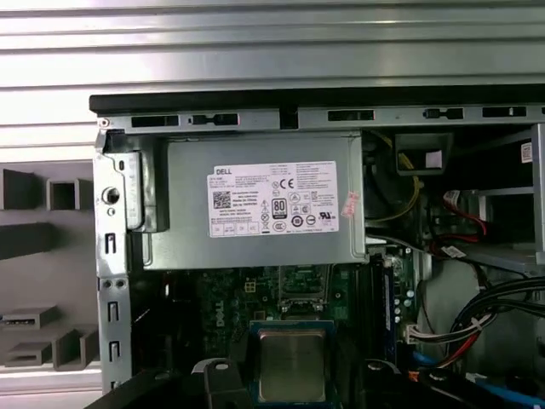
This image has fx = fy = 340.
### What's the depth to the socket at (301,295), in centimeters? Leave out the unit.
34.1

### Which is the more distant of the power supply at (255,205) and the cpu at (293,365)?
power supply

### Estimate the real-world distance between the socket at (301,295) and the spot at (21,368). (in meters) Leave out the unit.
0.304

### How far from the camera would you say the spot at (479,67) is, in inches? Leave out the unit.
14.5

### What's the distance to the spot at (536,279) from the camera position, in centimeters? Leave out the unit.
27.3

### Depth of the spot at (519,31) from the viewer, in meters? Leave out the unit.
0.369

